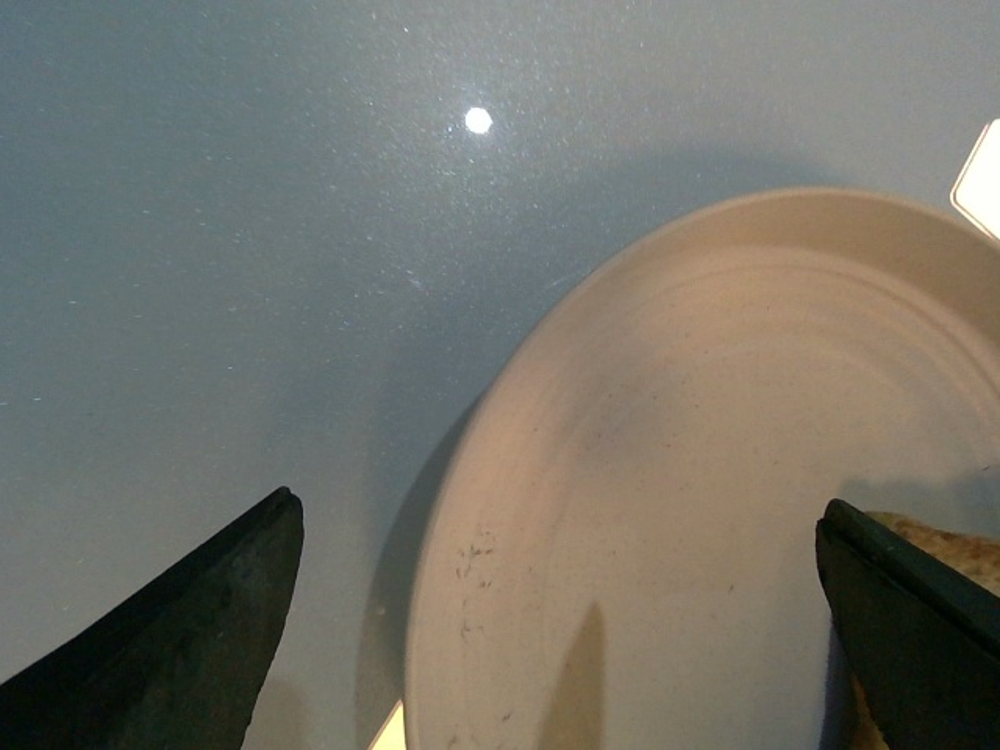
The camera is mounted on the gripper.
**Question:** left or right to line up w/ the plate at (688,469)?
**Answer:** Right

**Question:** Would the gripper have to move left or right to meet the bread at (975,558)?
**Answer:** Right

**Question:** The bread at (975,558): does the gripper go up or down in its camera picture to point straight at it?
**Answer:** Down

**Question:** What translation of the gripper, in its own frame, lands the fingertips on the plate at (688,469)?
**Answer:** Right 4.1 cm, then down 3.1 cm, then forward 5.2 cm

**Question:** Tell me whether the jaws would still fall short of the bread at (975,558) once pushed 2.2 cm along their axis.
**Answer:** Yep

